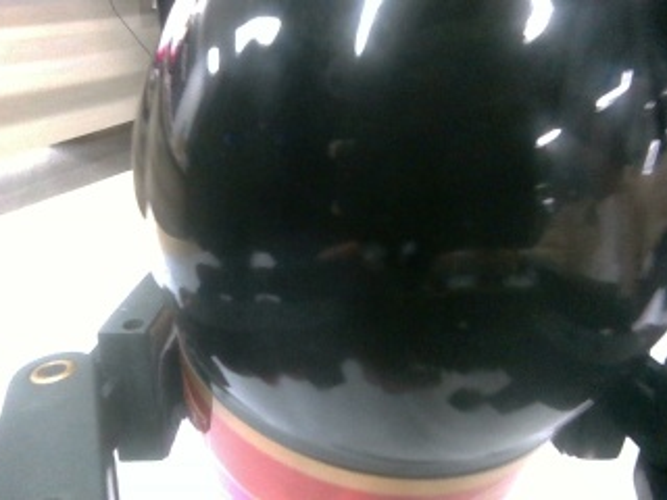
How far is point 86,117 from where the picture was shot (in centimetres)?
139.2

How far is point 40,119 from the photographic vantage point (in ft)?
4.17

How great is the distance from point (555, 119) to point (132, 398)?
73 mm

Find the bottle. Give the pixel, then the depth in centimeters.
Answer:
(434, 219), 4.3 centimeters

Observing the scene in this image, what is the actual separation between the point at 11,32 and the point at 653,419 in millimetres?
1501

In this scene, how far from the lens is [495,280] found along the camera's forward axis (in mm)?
45

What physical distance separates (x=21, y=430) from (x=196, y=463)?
134 millimetres

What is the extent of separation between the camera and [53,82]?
1262 mm

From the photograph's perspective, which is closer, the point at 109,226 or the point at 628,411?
the point at 628,411

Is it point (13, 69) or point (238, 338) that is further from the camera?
point (13, 69)

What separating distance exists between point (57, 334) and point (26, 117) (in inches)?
52.35

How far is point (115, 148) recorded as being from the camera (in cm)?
160.8

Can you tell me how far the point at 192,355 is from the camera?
6.7 cm

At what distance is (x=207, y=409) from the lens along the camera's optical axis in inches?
2.92

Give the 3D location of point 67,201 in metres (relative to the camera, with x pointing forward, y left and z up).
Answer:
(0.358, 0.218, 0.040)

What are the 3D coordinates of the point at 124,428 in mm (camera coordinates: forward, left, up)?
(76, 36, -31)

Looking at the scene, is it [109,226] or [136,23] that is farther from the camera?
[136,23]

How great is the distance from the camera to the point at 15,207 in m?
1.37
